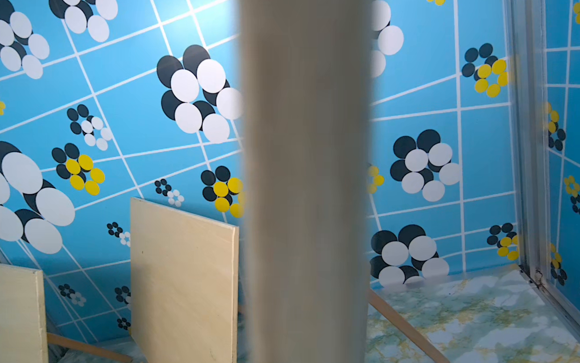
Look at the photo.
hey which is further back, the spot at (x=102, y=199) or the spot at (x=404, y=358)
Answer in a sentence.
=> Of the spot at (x=102, y=199) and the spot at (x=404, y=358), the camera is farther from the spot at (x=102, y=199).
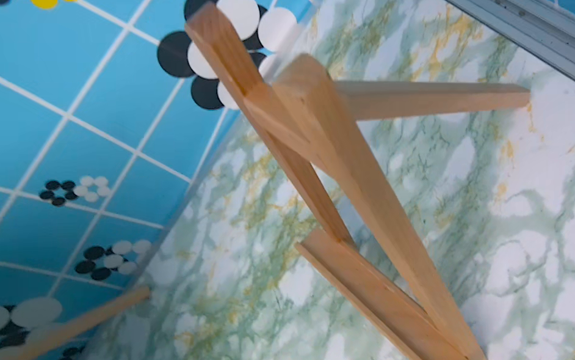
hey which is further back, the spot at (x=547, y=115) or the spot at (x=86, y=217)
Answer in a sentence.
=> Of the spot at (x=547, y=115) and the spot at (x=86, y=217), the camera is farther from the spot at (x=86, y=217).
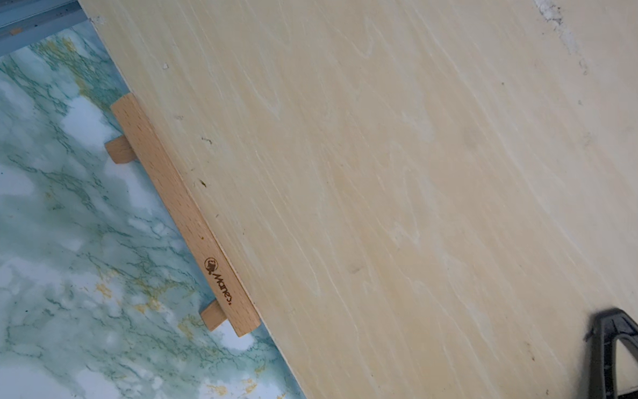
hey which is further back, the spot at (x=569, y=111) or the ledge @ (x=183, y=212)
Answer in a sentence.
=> Of the spot at (x=569, y=111) and the ledge @ (x=183, y=212), the camera is farther from the ledge @ (x=183, y=212).
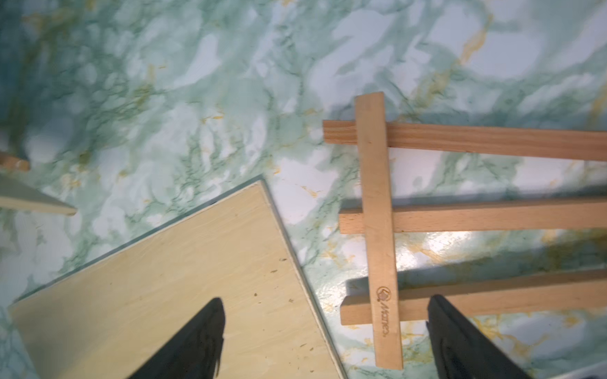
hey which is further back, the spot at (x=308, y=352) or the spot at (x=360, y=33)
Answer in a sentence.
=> Of the spot at (x=308, y=352) and the spot at (x=360, y=33), the camera is farther from the spot at (x=308, y=352).
